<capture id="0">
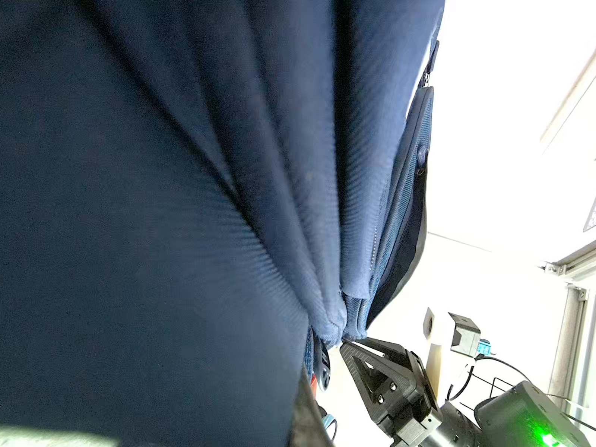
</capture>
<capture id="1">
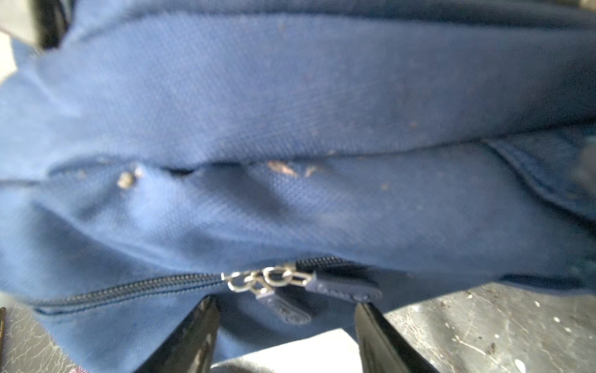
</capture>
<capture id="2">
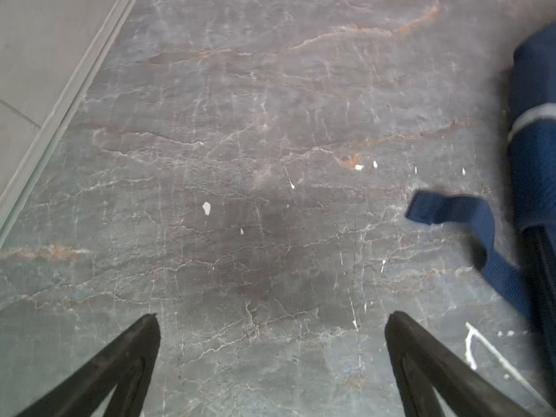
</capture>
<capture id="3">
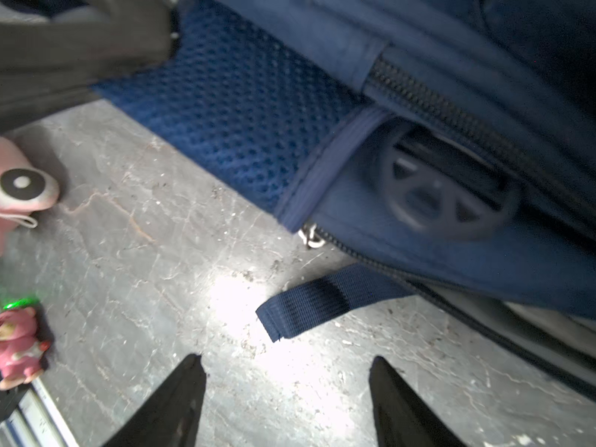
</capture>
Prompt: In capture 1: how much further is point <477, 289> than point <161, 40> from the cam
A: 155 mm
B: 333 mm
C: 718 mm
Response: A

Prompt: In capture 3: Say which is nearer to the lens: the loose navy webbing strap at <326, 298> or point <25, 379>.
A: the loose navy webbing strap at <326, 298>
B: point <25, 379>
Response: A

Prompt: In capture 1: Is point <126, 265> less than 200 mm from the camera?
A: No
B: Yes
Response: B

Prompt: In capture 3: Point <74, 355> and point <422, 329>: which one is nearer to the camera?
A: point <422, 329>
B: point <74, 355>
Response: A

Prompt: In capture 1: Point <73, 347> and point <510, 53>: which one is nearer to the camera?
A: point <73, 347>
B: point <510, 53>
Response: B

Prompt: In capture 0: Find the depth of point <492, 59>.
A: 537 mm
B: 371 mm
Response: B

